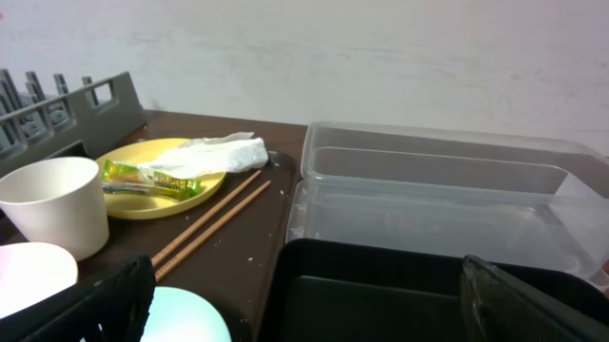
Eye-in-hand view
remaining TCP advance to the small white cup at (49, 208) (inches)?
5.5in
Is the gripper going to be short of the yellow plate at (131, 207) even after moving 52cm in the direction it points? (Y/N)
N
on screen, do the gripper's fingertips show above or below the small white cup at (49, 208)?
below
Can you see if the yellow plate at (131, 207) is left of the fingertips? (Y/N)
Y
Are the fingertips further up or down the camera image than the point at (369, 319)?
up
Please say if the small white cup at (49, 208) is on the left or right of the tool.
left
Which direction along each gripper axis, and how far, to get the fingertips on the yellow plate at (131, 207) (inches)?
left 8.1in, then down 4.9in, then forward 9.6in
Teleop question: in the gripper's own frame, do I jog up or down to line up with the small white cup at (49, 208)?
down
